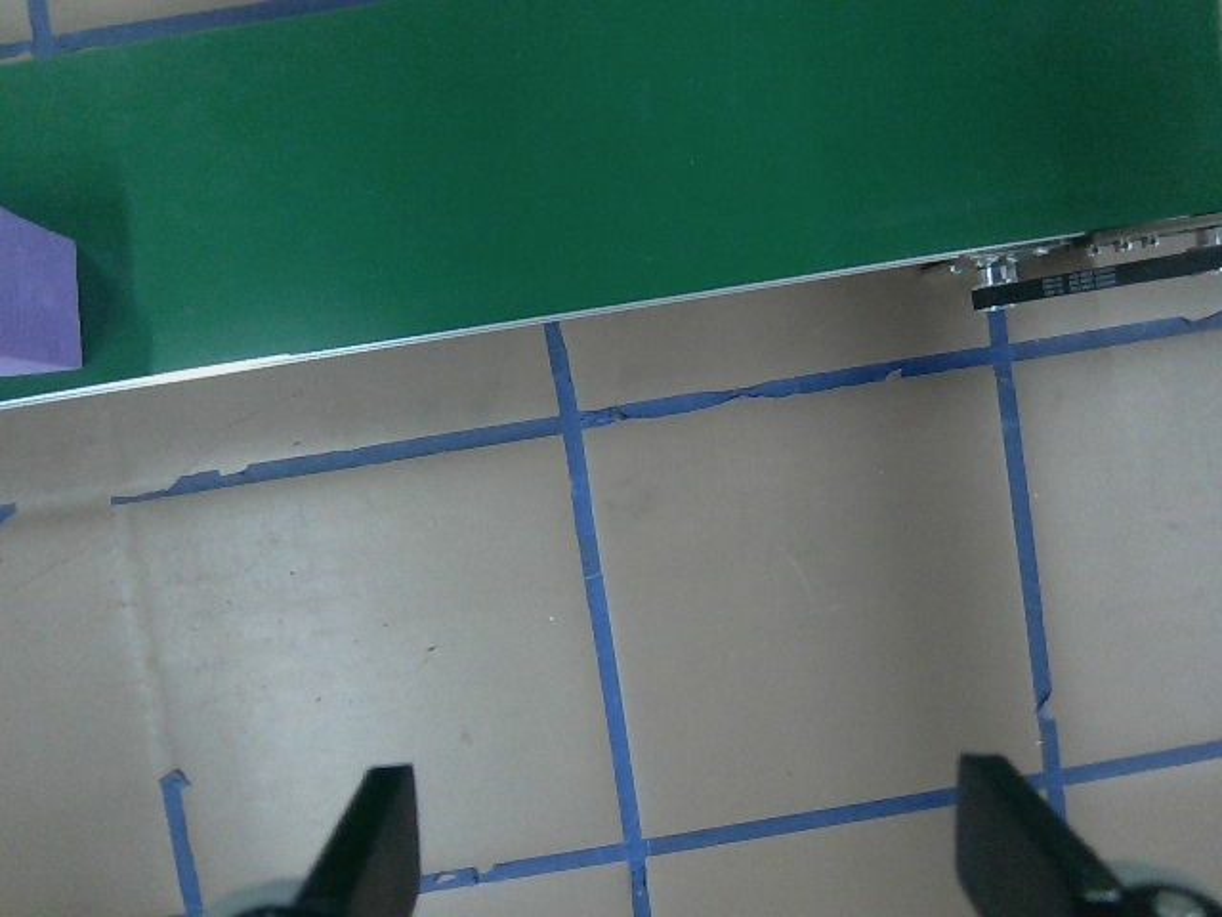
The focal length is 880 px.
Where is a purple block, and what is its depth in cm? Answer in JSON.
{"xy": [41, 316], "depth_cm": 37.3}
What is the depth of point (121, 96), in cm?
39.2
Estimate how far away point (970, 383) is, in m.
0.484
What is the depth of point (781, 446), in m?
0.482
